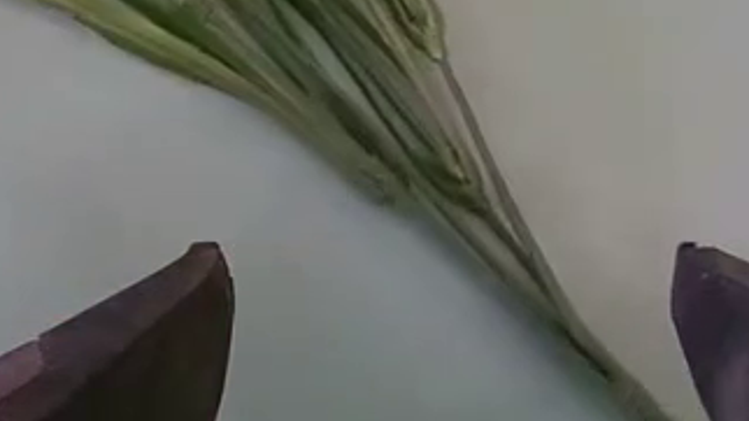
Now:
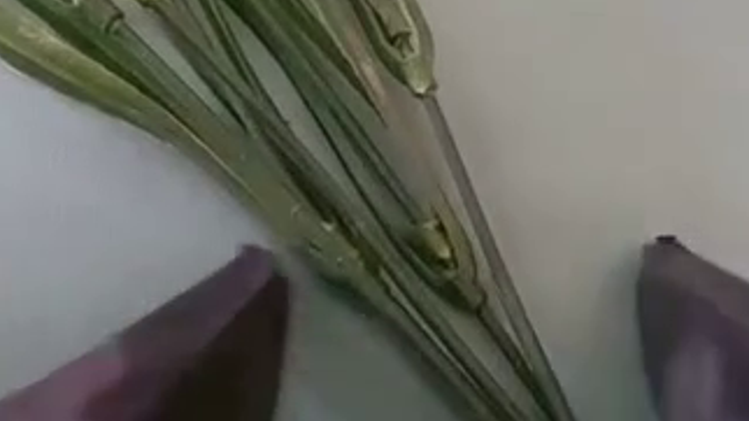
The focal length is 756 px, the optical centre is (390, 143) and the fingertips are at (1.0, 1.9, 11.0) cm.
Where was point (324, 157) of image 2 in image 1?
[364, 107]
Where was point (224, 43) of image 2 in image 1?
[283, 25]
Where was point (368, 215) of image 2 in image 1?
[399, 148]
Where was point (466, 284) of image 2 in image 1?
[475, 194]
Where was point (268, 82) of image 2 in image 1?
[318, 53]
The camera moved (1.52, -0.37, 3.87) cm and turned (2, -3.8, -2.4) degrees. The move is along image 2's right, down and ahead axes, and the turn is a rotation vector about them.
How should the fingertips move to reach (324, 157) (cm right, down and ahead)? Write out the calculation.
Match in image 1: (364, 107)
Lens distortion: small
Corrected for the turn = (364, 107) rotated by (-2, 3.8, 2.4) degrees = (415, 133)
Shift in x = 415 - 324 = 91 px
Pixels from centre = 415 - 390 = 25 px
Depth = (focal length * move right - pixels from centre * move ahead) / shift = (756 * 1.52 - 25 * 3.87) / 91 = (1149.12 - 96.75) / 91 = 1052.37 / 91 = 11.6 cm
Right of the camera = (x - centre x) * depth / focal length = (324 - 390) * 11.6 / 756 = -1.0 cm
Down from the camera = (y - centre y) * depth / focal length = (157 - 143) * 11.6 / 756 = 0.2 cm
Offset = (right, down, depth) - fingertips = (-1.0, 0.2, 11.6) - (1.0, 1.9, 11.0) = (-2.0, -1.7, 0.6) cm
Is that point where the fingertips would close? maybe
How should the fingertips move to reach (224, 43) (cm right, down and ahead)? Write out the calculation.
Match in image 1: (283, 25)
Lens distortion: small
Corrected for the turn = (283, 25) rotated by (-2, 3.8, 2.4) degrees = (339, 49)
Shift in x = 339 - 224 = 115 px
Pixels from centre = 339 - 390 = -51 px
Depth = (focal length * move right - pixels from centre * move ahead) / shift = (756 * 1.52 - (-51) * 3.87) / 115 = (1149.12 - (-197.37)) / 115 = 1346.49 / 115 = 11.7 cm
Right of the camera = (x - centre x) * depth / focal length = (224 - 390) * 11.7 / 756 = -2.6 cm
Down from the camera = (y - centre y) * depth / focal length = (43 - 143) * 11.7 / 756 = -1.5 cm
Offset = (right, down, depth) - fingertips = (-2.6, -1.5, 11.7) - (1.0, 1.9, 11.0) = (-3.6, -3.4, 0.7) cm
Is that point where the fingertips would close? no
